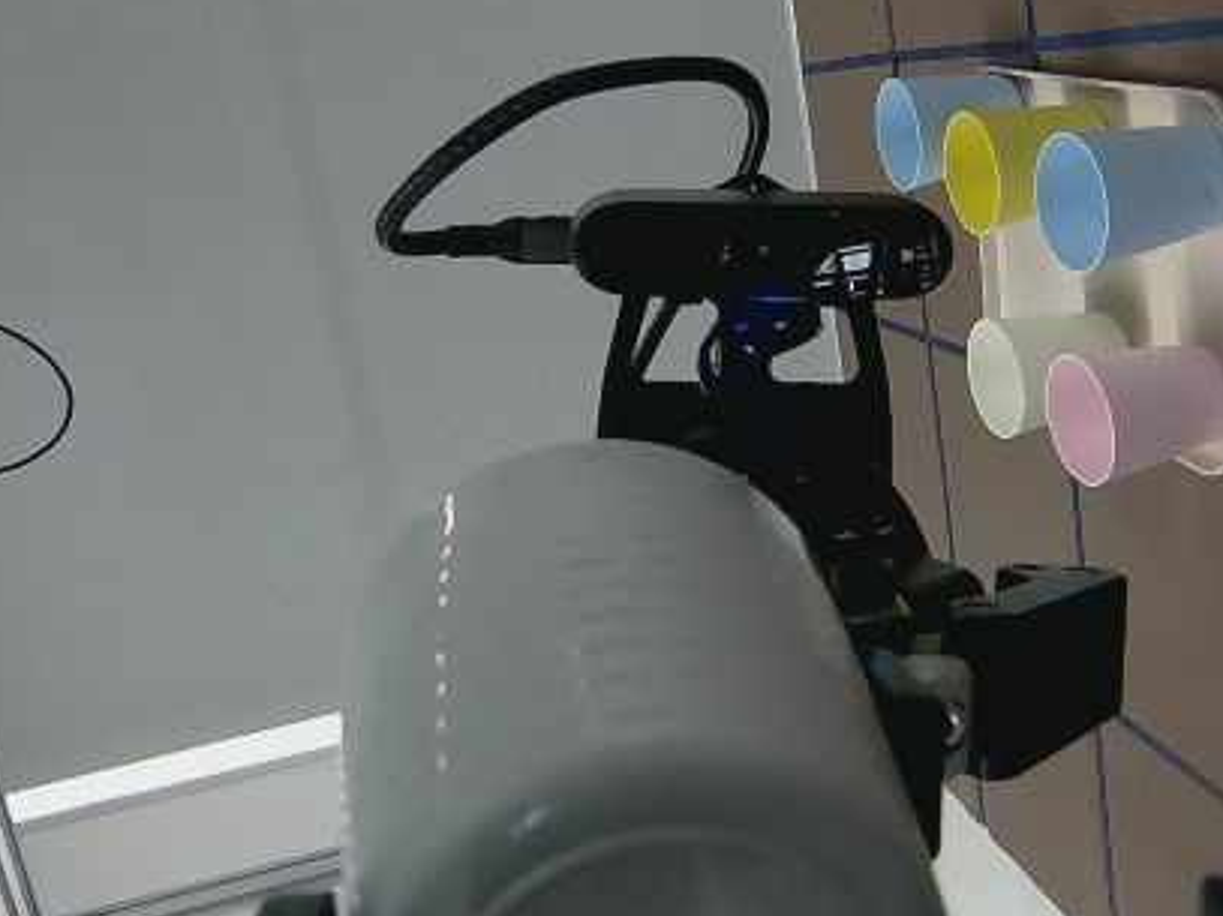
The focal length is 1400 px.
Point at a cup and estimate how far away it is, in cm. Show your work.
Position in the image: (1116, 190)
Opposite edges: (1130, 129), (1136, 255)
Span in the image = √((1136 − 1130)² + (255 − 129)²) = 126 px
Actual span ≈ 6.5 cm
Depth = focal length × actual span / span in the image = 1400 × 6.5 / 126 = 72.2 cm
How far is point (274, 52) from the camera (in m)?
1.822
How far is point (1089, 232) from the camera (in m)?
0.775
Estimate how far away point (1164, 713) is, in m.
0.939
